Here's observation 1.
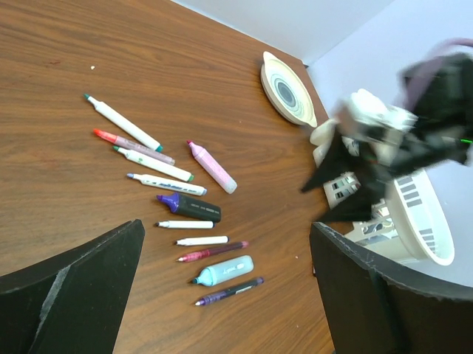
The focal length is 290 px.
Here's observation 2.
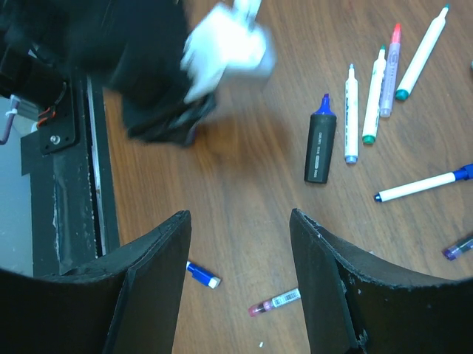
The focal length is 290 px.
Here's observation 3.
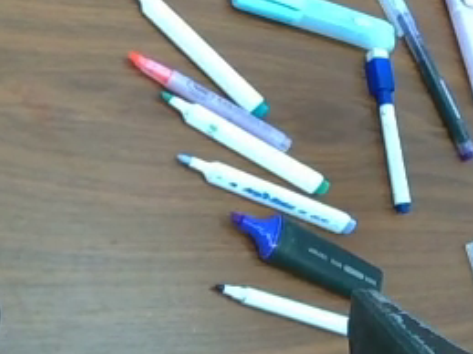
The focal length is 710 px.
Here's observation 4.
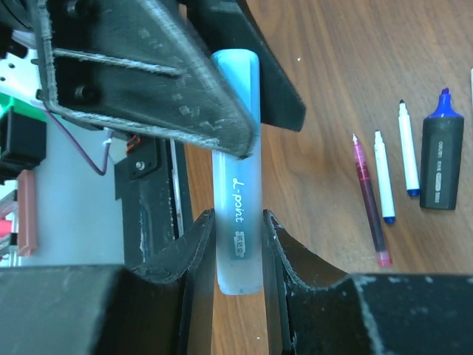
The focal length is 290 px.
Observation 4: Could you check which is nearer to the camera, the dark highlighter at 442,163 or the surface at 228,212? The surface at 228,212.
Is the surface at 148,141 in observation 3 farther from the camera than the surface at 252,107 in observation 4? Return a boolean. True
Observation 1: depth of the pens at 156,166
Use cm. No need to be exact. 37 centimeters.
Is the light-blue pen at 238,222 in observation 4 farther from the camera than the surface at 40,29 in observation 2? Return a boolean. False
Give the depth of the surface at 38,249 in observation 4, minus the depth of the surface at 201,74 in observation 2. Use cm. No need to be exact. 40 centimeters.
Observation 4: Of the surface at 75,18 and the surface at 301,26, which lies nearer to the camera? The surface at 75,18.
